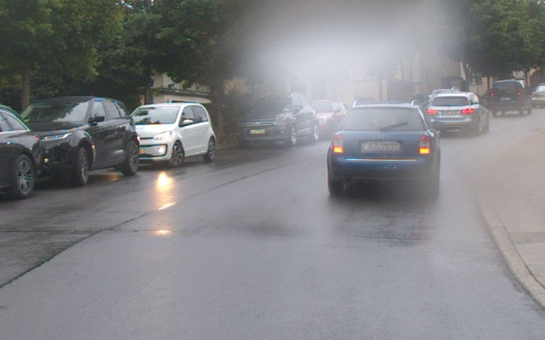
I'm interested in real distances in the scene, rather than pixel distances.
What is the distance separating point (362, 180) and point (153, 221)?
368cm

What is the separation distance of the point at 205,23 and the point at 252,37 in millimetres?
2743

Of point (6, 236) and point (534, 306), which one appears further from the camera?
point (6, 236)

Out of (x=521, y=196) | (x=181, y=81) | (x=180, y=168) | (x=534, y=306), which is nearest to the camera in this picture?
(x=534, y=306)

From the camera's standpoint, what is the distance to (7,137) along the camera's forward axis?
48.9 ft

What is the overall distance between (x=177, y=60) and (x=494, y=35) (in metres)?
45.0

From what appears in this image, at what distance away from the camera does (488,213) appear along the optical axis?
1227 centimetres

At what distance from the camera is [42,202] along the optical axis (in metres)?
14.4

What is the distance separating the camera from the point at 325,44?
53.9 meters

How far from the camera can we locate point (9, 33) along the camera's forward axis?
2092cm

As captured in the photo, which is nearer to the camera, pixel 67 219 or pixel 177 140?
pixel 67 219

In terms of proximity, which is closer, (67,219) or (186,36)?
(67,219)

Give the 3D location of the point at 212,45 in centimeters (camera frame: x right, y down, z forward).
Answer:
(-191, -379, 3075)

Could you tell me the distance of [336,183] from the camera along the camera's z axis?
14.6 meters

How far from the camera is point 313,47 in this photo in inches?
2236

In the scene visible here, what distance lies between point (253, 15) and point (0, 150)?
63.0 ft

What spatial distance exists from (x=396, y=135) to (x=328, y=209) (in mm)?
1704

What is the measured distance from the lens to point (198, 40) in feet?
104

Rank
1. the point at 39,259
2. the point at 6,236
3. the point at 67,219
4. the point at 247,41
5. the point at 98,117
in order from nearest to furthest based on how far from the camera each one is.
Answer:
the point at 39,259, the point at 6,236, the point at 67,219, the point at 98,117, the point at 247,41

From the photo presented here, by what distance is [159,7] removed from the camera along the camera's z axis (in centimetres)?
3196

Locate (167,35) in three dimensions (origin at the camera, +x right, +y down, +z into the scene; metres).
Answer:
(-3.36, -4.12, 30.78)

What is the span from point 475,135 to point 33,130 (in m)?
18.8

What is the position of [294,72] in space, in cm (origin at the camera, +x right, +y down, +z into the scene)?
(114, -492, 5108)
